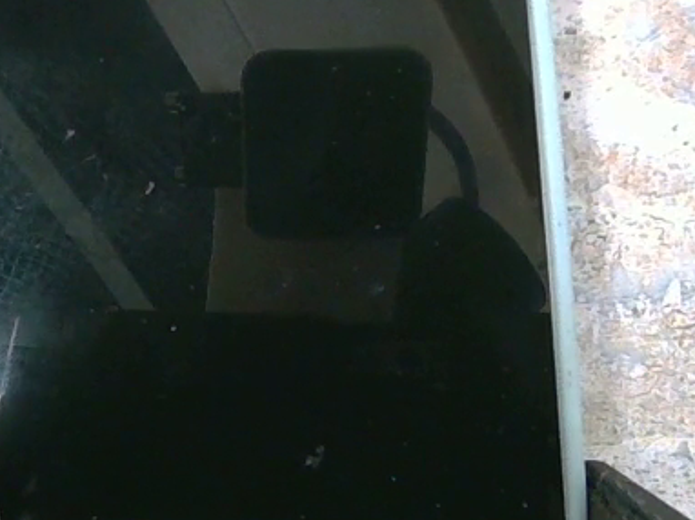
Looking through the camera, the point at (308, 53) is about 8.0 cm away.
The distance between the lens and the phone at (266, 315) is 8.6 cm.
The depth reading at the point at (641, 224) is 9.7 cm.
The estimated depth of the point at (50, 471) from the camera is 8.6 cm.
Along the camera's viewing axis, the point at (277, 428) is 8.8 cm out.
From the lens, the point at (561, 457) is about 9.0 cm away.
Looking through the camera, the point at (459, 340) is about 8.7 cm away.
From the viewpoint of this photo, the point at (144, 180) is 8.2 cm away.
